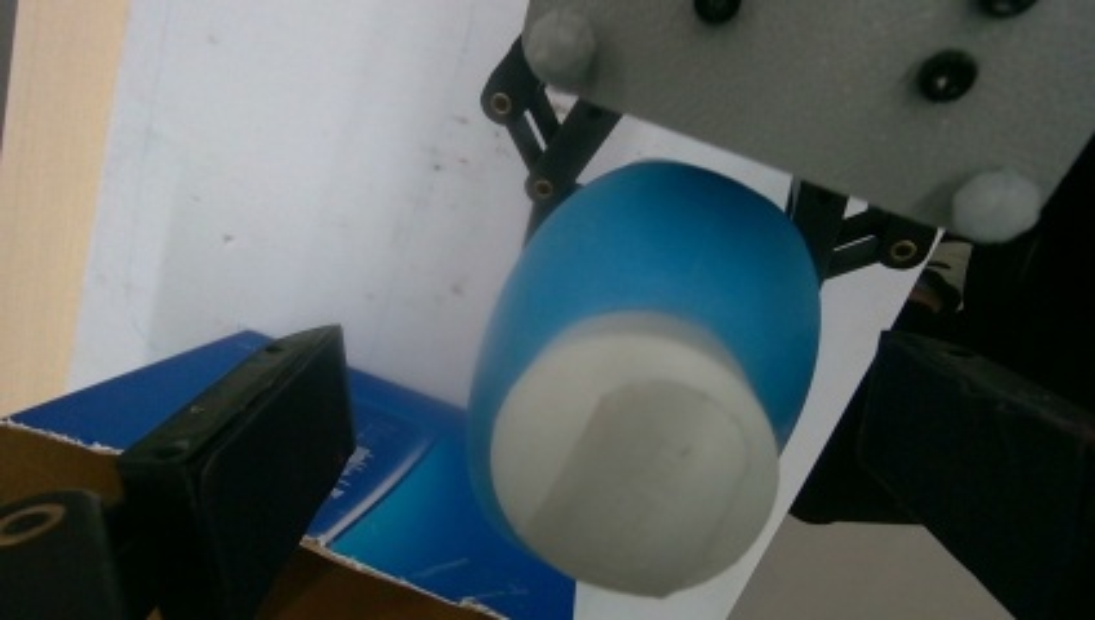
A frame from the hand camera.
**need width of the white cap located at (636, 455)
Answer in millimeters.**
Approximately 27mm.

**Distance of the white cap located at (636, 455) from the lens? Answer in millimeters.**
That's 49mm.

